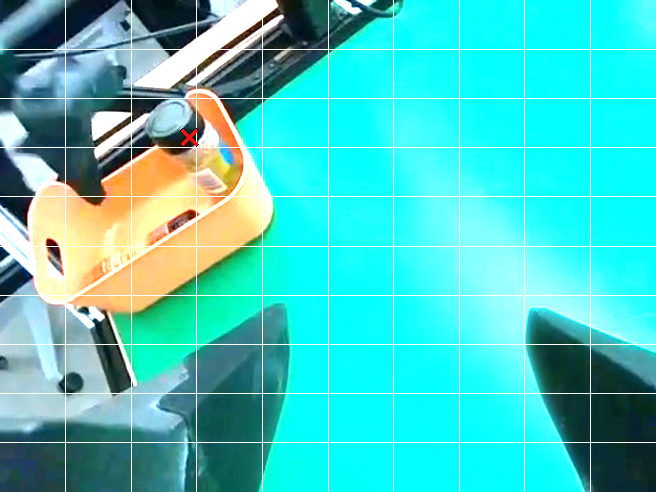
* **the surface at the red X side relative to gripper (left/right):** left
